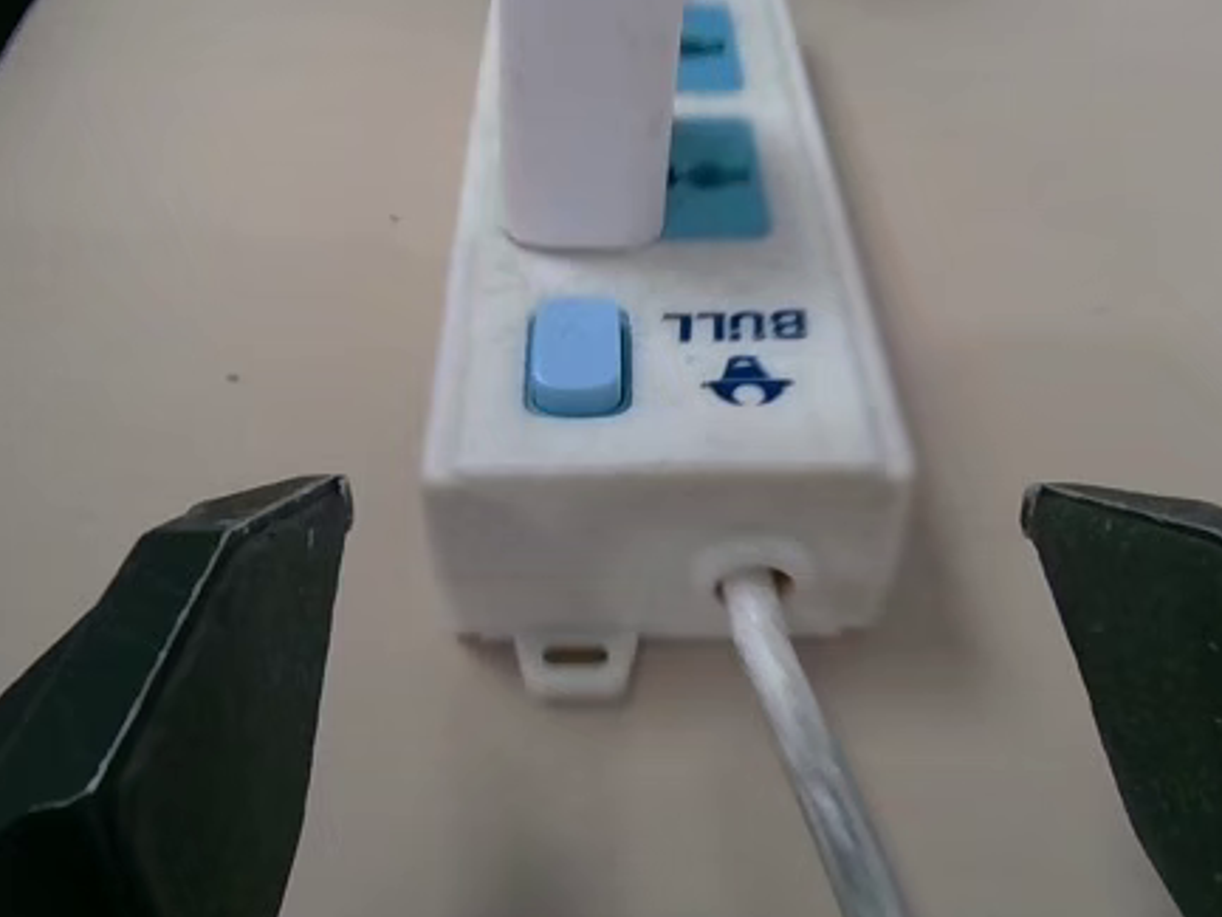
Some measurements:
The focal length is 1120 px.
Q1. Is the blue switch @ (x=574, y=337) small enough across to fit a 2.8 centimeters opening? True or false?
A1. True.

Q2. Let me know the depth of the blue switch @ (x=574, y=337). In cm, please.
A2. Approx. 13.5 centimeters.

